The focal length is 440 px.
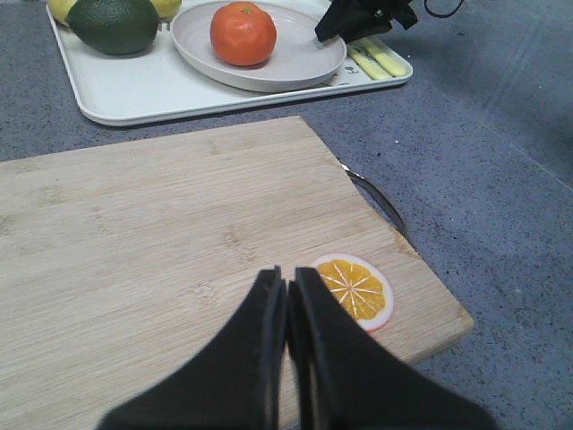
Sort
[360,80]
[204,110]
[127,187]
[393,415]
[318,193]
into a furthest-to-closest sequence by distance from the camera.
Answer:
1. [360,80]
2. [204,110]
3. [318,193]
4. [127,187]
5. [393,415]

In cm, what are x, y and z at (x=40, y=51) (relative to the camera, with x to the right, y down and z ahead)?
(-25.8, -15.0, 46.3)

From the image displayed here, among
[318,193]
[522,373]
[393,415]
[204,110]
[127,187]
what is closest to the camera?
[393,415]

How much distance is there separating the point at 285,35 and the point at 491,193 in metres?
0.332

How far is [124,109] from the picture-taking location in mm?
408

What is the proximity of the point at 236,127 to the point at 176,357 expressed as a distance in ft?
0.710

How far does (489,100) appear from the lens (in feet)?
1.750

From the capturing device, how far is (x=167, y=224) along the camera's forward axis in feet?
0.989

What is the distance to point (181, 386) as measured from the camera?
67mm

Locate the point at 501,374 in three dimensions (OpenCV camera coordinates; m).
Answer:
(0.133, 0.111, 0.274)

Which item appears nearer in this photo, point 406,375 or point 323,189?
point 406,375

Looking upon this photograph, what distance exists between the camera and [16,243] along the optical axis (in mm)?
272

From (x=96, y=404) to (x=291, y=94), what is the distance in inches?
12.96

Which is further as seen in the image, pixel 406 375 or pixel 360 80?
pixel 360 80

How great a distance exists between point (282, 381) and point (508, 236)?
26.3 cm

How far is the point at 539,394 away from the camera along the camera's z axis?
268 millimetres

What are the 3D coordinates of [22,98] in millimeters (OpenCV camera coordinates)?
(-239, -87, 400)

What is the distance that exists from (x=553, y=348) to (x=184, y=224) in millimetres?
261

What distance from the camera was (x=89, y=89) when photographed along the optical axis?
0.423m

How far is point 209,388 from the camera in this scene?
66 millimetres

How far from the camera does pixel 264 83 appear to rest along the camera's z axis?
0.443m

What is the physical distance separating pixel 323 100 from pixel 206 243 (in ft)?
0.810

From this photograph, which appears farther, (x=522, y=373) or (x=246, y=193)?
(x=246, y=193)
